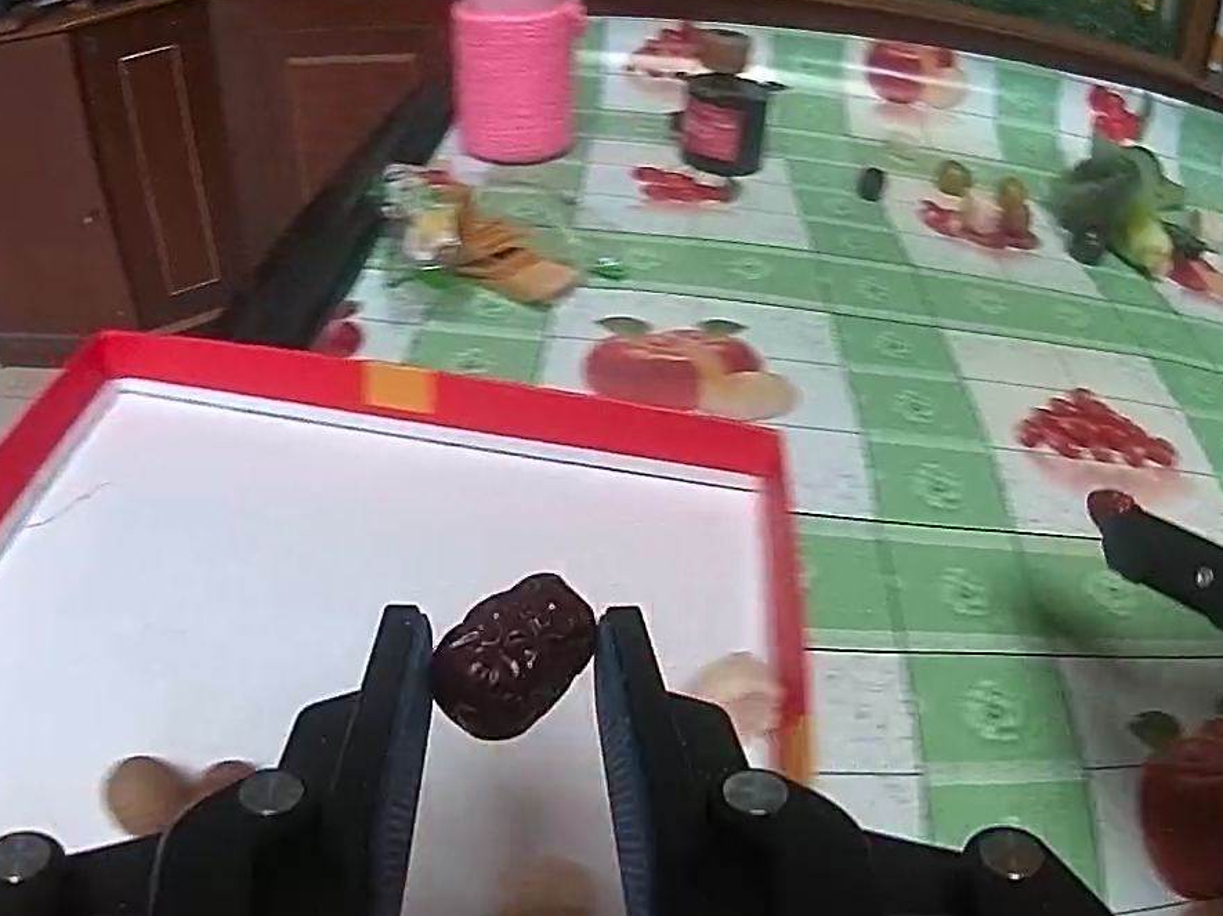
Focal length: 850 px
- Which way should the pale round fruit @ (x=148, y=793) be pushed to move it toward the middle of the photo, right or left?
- Right
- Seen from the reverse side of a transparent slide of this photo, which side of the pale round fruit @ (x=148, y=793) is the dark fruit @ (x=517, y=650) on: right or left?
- Left
